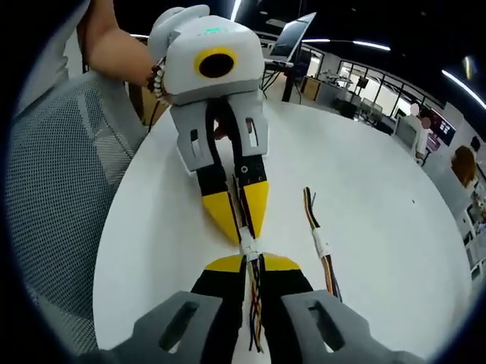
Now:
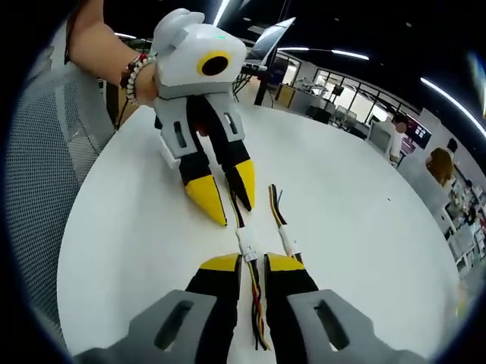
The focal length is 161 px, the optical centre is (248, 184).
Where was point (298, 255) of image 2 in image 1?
[328, 256]
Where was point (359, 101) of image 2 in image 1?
[384, 93]
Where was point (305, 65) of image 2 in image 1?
[328, 57]
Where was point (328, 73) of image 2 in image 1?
[351, 65]
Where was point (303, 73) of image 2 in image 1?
[327, 65]
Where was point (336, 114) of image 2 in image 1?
[362, 106]
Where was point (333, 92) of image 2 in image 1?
[358, 85]
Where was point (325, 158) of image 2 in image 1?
[354, 158]
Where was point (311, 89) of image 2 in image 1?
[336, 82]
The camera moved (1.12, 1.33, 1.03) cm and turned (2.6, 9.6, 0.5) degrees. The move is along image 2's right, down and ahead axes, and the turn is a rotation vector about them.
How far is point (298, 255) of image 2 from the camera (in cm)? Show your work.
Same point in image 1: (328, 256)
Lens distortion: too large to triangulate
Depth ~ 13.3 cm
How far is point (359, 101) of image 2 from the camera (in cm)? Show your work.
Same point in image 1: (384, 93)
Lens distortion: too large to triangulate
Depth ~ 411.9 cm
